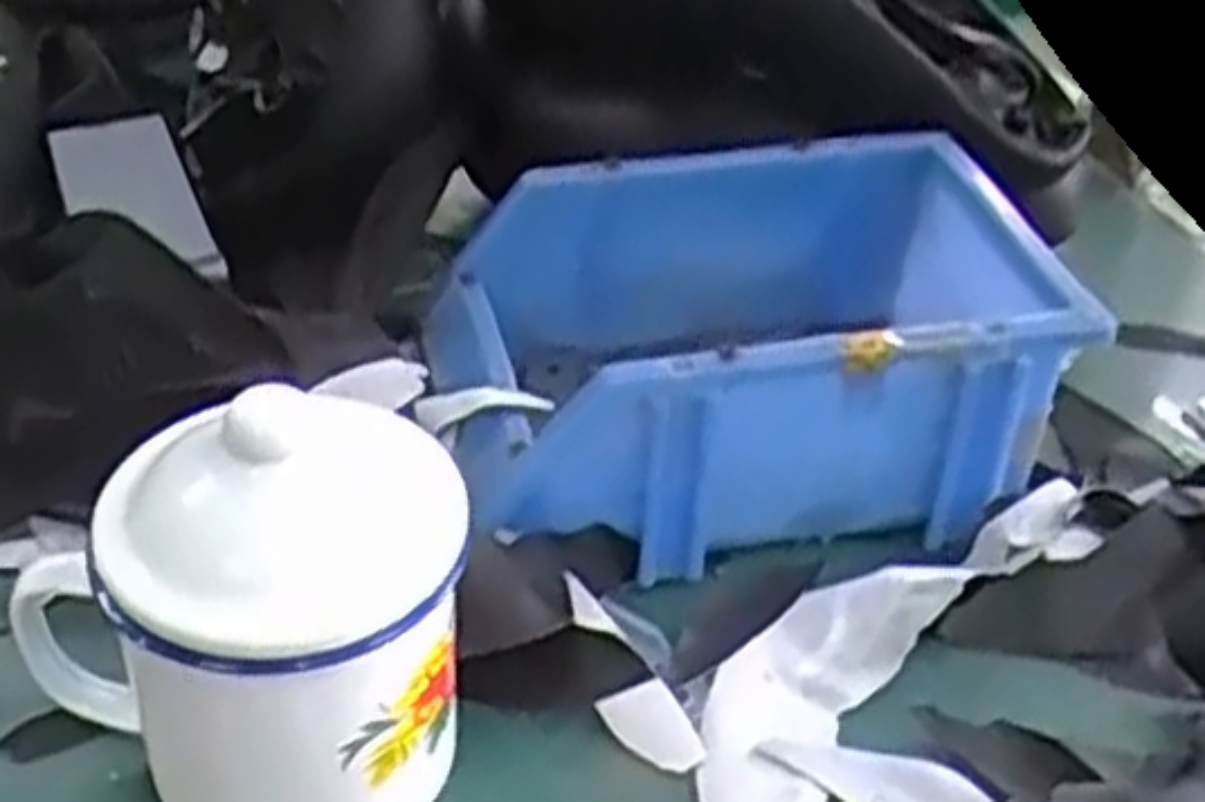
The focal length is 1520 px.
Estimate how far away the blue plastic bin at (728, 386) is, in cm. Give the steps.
Opposite edges: (439, 391), (1117, 323)
Actual size: about 21.1 cm
Size in pixels = sqrt((1117 - 439)^2 + (391 - 323)^2) = 681 px
Distance = focal length * actual size / size in pixels = 1520 * 21.1 / 681 = 47.1 cm
